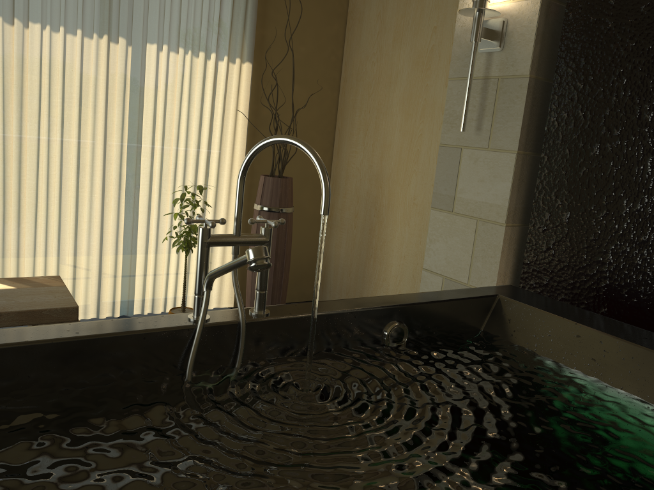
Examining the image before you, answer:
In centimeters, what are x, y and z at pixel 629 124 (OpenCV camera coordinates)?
(106, -39, 199)

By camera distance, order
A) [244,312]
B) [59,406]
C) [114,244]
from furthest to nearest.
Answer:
1. [114,244]
2. [244,312]
3. [59,406]

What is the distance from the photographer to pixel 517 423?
1246 millimetres

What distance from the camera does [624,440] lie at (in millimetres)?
1227

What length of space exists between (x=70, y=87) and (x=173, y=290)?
1.33 metres

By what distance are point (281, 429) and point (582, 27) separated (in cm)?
186

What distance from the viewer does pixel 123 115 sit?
3.21 meters

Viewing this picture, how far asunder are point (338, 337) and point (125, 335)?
1.89 feet

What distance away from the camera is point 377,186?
12.0 feet

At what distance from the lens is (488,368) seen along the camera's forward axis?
1.56 m

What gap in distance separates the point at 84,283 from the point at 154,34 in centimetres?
149

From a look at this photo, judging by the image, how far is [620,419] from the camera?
1323 millimetres

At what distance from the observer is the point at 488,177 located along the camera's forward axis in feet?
8.16

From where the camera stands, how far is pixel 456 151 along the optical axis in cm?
264

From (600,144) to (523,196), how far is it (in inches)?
16.8

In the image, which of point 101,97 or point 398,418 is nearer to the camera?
point 398,418

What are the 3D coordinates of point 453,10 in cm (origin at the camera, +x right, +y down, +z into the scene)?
(69, -123, 309)

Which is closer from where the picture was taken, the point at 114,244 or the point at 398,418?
the point at 398,418

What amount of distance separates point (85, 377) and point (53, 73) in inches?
90.6

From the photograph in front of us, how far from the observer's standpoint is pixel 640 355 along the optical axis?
4.95 ft

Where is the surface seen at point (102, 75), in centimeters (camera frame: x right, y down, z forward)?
(-124, -89, 312)

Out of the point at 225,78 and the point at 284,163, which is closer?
the point at 284,163

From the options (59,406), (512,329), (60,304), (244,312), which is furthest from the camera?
(60,304)
